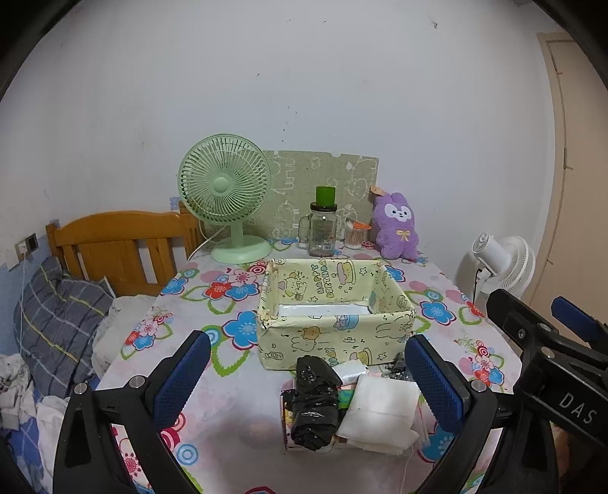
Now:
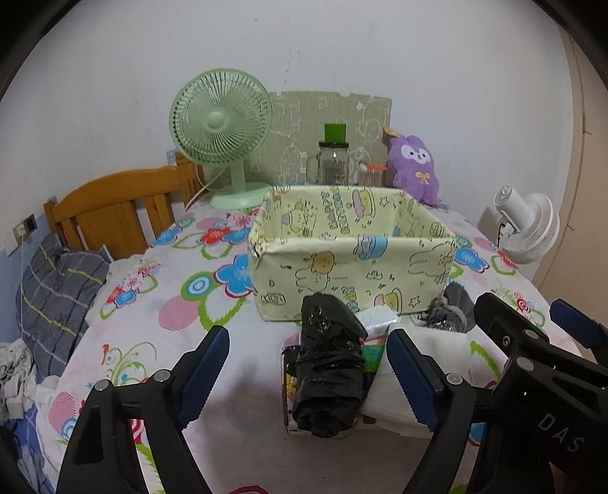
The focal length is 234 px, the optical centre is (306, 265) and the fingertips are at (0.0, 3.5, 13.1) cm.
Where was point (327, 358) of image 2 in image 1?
[314, 399]
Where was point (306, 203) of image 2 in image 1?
[298, 273]
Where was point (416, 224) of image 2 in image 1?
[387, 294]
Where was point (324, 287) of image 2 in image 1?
[312, 348]
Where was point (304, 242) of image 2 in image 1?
[298, 320]
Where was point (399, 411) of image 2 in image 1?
[361, 434]
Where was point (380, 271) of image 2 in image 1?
[353, 337]
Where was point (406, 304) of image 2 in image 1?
[375, 358]
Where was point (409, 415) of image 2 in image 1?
[368, 437]
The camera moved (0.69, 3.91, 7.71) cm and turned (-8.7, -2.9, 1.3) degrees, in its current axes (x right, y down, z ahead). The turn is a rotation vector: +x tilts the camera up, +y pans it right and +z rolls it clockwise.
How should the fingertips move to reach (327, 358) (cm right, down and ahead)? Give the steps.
Same point in image 1: (314, 399)
Lens distortion: too large to triangulate
Depth ≈ 15.0 cm
Right of the camera ≈ 1.4 cm
Down from the camera ≈ 6.3 cm
Offset = (right, down, depth) - fingertips = (1.4, 6.3, 15.0) - (0.0, 3.5, 13.1) = (1.4, 2.8, 1.9) cm
Would the fingertips close on that exact spot? no
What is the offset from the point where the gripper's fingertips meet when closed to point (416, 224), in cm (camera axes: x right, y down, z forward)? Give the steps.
Same point in image 1: (387, 294)
Lens distortion: too large to triangulate
Depth ≈ 26.4 cm
Right of the camera ≈ 13.7 cm
Down from the camera ≈ -5.1 cm
Offset = (right, down, depth) - fingertips = (13.7, -5.1, 26.4) - (0.0, 3.5, 13.1) = (13.7, -8.6, 13.3) cm
Would the fingertips close on that exact spot? no
